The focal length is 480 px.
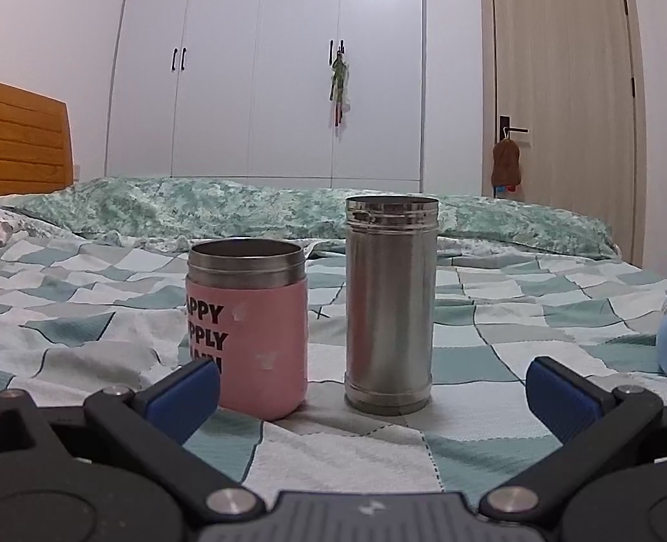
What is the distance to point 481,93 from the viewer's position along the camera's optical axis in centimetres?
221.0

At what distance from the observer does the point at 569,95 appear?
2.154 metres

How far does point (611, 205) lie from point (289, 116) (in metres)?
1.742

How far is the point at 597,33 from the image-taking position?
2081 millimetres

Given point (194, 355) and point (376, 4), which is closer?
point (194, 355)

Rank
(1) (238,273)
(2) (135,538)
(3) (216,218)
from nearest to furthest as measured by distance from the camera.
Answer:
(2) (135,538)
(1) (238,273)
(3) (216,218)

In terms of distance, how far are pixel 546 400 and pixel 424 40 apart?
7.977 ft

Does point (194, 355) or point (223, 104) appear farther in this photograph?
point (223, 104)

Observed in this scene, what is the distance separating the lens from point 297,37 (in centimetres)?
227.1

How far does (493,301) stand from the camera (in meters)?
0.723

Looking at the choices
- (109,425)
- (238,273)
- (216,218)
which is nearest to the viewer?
(109,425)

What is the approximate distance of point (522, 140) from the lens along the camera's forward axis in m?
2.217

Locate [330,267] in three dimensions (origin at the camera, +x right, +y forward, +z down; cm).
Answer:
(-0.7, 96.8, -0.8)

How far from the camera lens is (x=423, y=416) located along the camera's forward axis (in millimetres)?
313

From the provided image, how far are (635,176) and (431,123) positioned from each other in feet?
3.783

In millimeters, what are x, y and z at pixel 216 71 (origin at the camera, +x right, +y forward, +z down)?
(-636, 2343, -1037)

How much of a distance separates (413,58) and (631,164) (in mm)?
1290

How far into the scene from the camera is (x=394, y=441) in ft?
0.883

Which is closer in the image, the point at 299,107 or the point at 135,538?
the point at 135,538

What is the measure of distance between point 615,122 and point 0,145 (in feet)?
9.520

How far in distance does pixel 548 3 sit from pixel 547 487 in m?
2.727

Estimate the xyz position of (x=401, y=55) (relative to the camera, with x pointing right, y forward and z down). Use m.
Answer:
(0.330, 2.228, -1.075)

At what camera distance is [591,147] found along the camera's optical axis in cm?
217.8
